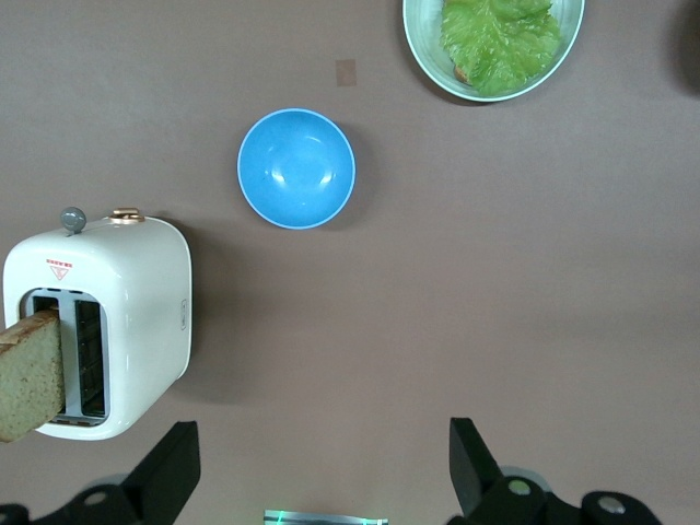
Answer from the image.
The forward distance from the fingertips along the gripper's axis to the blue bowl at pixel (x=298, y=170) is 37cm.
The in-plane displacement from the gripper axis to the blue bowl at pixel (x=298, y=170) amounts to 6cm left and 15cm up.
